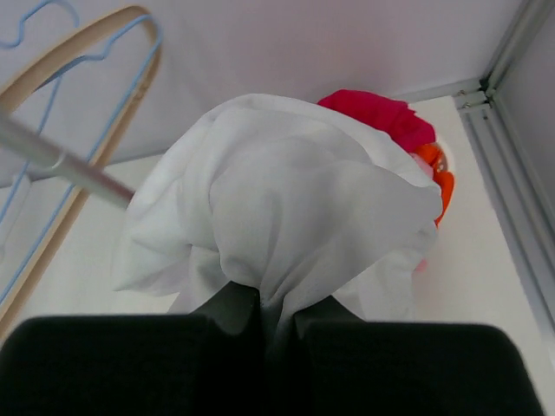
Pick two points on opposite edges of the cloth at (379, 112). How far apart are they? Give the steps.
Real size ≈ 17.2 cm
Edge pixels: (338, 90), (433, 141)
Size in pixels = √((433 − 338)² + (141 − 90)²) = 108 px
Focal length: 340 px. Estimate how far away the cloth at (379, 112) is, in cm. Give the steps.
Depth = focal length × real size / size in pixels = 340 × 17.2 / 108 = 54.1 cm
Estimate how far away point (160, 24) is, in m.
0.45
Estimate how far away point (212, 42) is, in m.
0.49
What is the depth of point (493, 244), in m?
0.53
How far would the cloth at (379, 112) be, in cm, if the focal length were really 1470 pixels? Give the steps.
Depth = focal length × real size / size in pixels = 1470 × 17.2 / 108 = 234.1 cm
